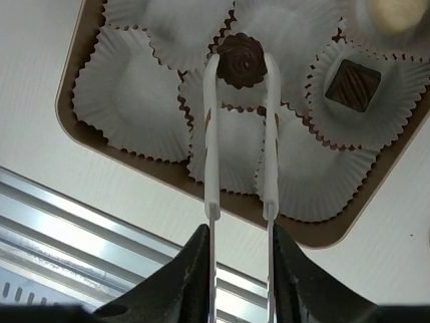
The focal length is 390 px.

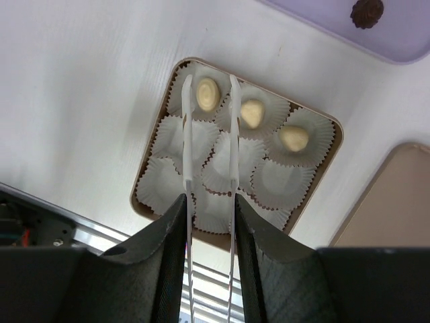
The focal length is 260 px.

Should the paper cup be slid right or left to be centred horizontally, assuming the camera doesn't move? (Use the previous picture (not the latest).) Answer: Right.
